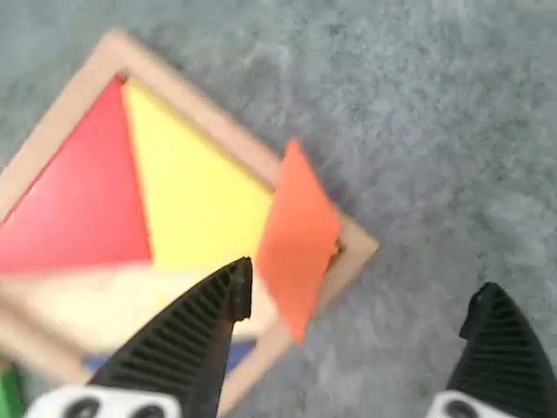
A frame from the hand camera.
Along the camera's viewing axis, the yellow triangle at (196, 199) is 0.148 meters out.
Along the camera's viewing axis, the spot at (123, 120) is 0.139 meters out.
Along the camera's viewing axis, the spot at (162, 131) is 0.141 meters out.
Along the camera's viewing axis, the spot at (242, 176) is 0.148 meters out.
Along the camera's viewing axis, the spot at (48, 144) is 0.136 meters out.
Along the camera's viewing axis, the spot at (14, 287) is 0.155 meters out.
